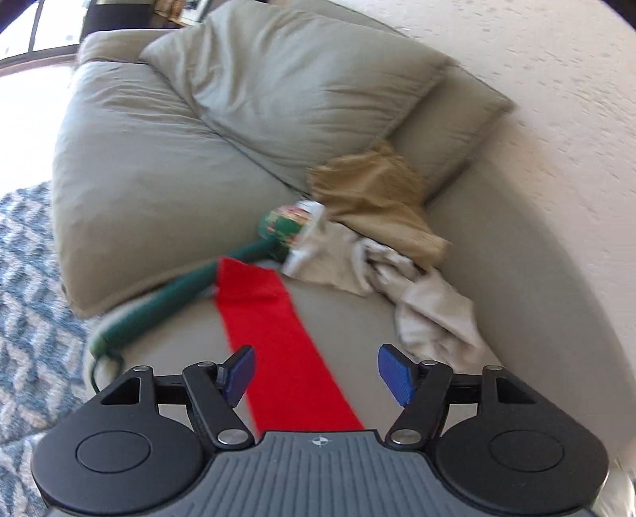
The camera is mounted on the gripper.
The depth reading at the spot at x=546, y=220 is 50.1 cm.
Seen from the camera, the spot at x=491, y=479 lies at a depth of 4.1 cm.
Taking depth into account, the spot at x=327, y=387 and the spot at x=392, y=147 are 47.7 cm apart.
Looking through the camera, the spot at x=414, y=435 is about 6.0 cm away.
